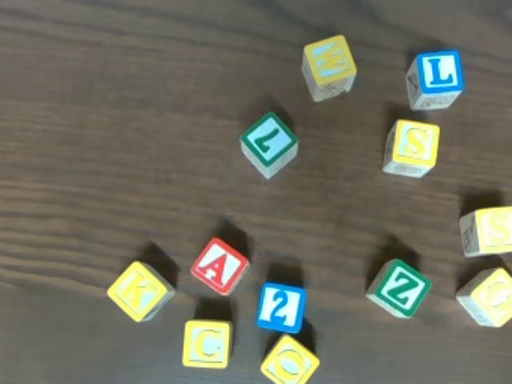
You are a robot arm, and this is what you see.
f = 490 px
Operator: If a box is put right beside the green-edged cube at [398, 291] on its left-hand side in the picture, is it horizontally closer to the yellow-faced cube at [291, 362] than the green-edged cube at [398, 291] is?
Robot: yes
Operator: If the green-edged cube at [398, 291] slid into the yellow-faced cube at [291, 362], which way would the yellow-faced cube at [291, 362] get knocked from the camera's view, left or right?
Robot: left
